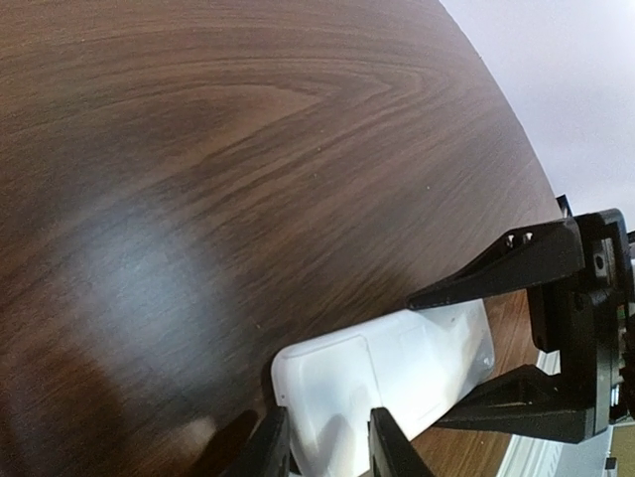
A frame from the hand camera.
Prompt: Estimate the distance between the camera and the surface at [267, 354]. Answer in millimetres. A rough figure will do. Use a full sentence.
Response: The scene depth at the surface at [267, 354] is 112 millimeters.

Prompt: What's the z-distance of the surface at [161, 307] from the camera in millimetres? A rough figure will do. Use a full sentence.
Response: The range from the camera to the surface at [161, 307] is 95 millimeters.

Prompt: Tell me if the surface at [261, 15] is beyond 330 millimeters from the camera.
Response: No

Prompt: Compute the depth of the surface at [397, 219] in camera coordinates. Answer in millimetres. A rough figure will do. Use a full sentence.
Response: The surface at [397, 219] appears at a camera distance of 178 millimeters.

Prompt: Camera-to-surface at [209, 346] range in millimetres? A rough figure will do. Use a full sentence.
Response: The image puts the surface at [209, 346] at a depth of 101 millimeters.

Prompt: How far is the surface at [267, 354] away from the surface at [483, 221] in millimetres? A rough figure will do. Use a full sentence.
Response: The segment joining the surface at [267, 354] and the surface at [483, 221] has a length of 212 millimeters.

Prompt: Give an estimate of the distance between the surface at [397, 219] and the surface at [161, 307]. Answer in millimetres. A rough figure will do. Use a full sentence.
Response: Between the surface at [397, 219] and the surface at [161, 307], the distance is 128 millimeters.

